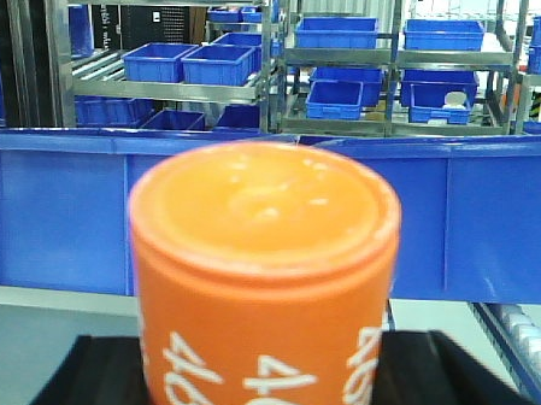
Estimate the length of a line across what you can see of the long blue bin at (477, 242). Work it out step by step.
Real span ≈ 17.7 cm
Edges: (477, 139), (477, 300)
Span in pixels = 300 - 139 = 161 px
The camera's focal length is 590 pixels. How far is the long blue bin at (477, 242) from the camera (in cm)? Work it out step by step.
Depth = focal length · real span / span in pixels = 590 · 17.7 / 161 = 64.9 cm
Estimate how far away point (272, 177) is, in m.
0.10
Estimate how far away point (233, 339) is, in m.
0.08
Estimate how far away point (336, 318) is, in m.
0.08
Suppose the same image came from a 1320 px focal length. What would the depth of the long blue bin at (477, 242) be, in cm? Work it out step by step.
Depth = focal length · real span / span in pixels = 1320 · 17.7 / 161 = 145.1 cm
